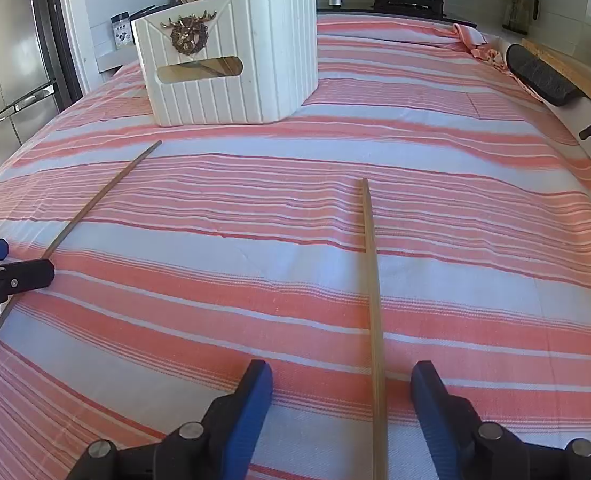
point (x=417, y=7) z distance from camera (metres): 0.66
foreground pick, point (x=349, y=52) vs the black brush near (x=543, y=71): black brush near (x=543, y=71)
point (x=373, y=392)/point (x=559, y=55) closer to camera: point (x=373, y=392)
lens-to-point (x=407, y=333) distance (metres): 0.13
depth diff point (x=267, y=376) - point (x=225, y=426) (metres): 0.03
dist the black brush near (x=543, y=71) to point (x=349, y=52) (metres): 0.30
